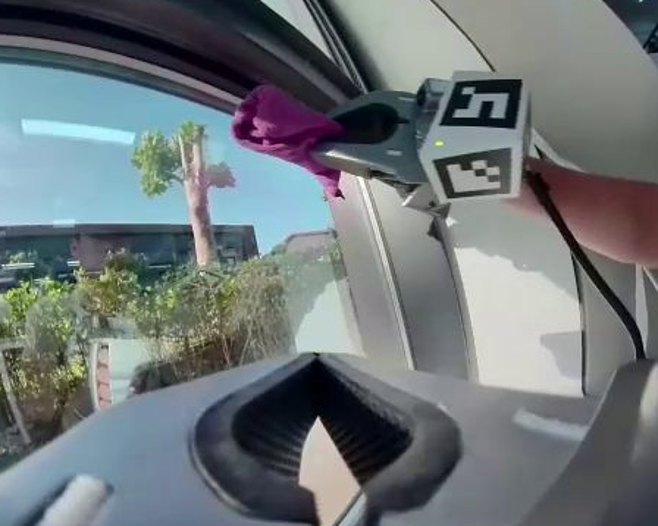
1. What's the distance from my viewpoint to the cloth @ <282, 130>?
17 centimetres
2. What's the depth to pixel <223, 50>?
17 centimetres
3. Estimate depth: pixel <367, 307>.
52 centimetres
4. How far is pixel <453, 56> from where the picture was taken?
35 centimetres
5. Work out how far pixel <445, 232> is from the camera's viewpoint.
44 centimetres
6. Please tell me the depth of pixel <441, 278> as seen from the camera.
44 centimetres
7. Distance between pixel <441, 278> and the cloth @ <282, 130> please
41 centimetres
